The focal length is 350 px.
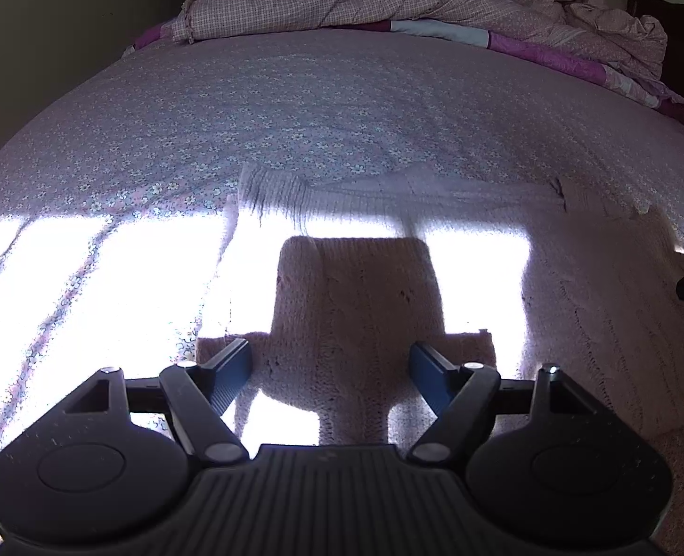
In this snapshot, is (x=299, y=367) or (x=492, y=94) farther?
(x=492, y=94)

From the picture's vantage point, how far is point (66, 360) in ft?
0.535

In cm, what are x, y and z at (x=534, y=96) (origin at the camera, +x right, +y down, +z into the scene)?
(35.1, -32.1, 50.2)

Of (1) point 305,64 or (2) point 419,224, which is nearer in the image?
(2) point 419,224

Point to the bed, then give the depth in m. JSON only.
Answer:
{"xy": [329, 111], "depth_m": 0.371}

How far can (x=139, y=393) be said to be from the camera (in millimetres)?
87

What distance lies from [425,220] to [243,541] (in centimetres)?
23.8

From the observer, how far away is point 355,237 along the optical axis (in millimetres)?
235

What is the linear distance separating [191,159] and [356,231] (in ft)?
0.597

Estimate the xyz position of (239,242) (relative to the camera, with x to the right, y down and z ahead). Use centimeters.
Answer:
(-6.4, -2.2, 21.5)

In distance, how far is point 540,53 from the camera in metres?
0.745

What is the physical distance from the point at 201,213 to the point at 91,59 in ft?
6.851

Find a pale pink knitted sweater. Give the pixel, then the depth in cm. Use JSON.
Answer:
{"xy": [589, 300], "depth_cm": 21.1}

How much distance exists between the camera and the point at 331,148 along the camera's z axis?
1.036 ft

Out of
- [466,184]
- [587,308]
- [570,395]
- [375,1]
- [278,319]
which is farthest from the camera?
[375,1]

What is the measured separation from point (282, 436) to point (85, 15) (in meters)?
2.308

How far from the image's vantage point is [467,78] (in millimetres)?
513

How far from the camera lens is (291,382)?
0.161 meters

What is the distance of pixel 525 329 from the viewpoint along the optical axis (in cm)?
19.2
